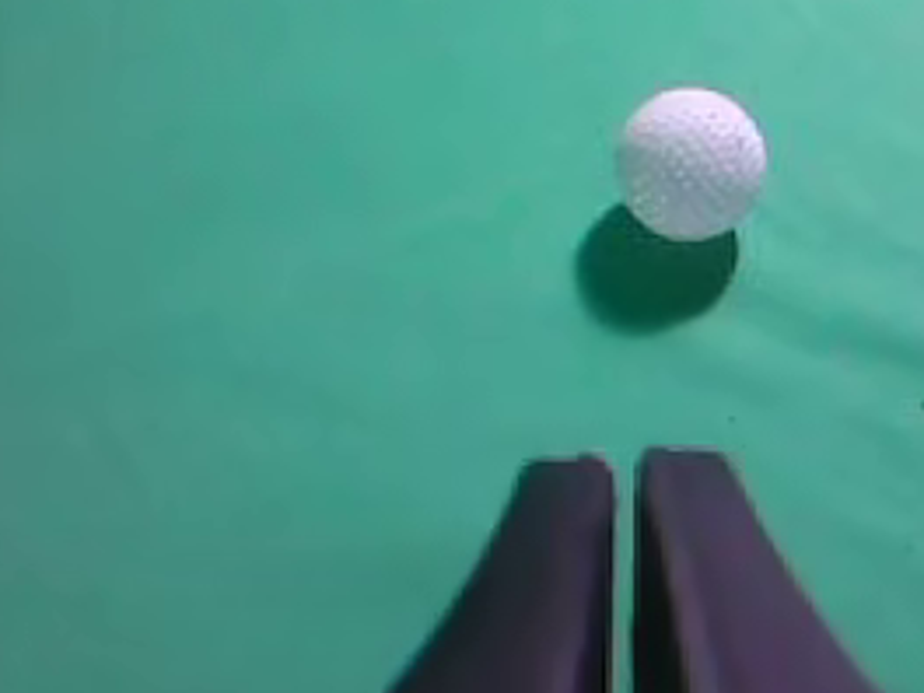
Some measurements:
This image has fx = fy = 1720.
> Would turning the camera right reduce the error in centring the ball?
yes
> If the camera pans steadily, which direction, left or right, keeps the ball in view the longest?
right
